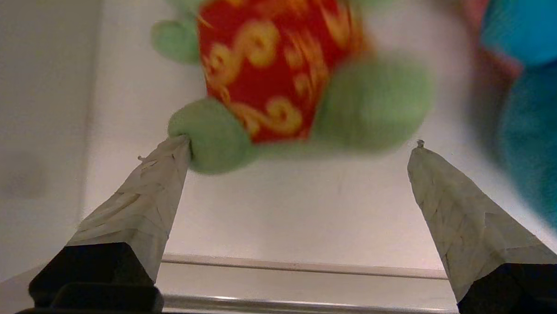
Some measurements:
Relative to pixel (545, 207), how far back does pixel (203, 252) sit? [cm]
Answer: By about 5.7 cm.
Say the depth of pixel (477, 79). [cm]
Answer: 21.6 cm from the camera.
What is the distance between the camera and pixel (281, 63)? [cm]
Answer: Estimated at 14.7 cm.
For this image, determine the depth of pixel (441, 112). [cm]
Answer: Approximately 21.9 cm.
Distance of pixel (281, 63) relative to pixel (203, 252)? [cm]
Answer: My estimate is 14.8 cm.
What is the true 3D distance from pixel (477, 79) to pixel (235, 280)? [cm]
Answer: Straight line: 22.8 cm.
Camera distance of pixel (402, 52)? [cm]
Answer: Its depth is about 20.9 cm.
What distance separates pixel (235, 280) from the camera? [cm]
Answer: The camera is 22.0 cm from pixel (235, 280).
